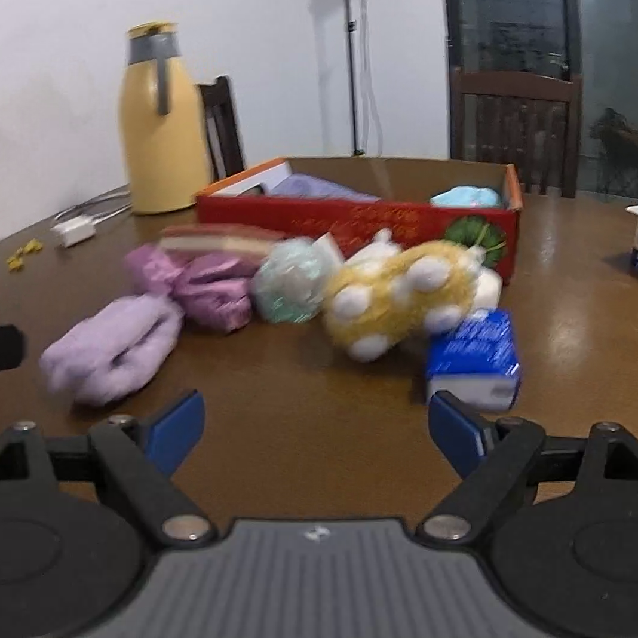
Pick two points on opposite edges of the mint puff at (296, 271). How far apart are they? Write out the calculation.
Actual size ≈ 7.2 cm
Edge pixels: (271, 322), (313, 239)
Apparent size = √((313 - 271)² + (322 - 239)²) = 93 px
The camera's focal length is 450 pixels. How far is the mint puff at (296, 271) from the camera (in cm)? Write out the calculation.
Depth = focal length × actual size / apparent size = 450 × 7.2 / 93 = 34.8 cm
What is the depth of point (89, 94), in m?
0.815
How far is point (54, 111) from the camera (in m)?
0.740
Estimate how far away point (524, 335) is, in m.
0.306
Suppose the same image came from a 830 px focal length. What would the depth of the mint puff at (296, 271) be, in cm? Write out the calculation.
Depth = focal length × actual size / apparent size = 830 × 7.2 / 93 = 64.3 cm
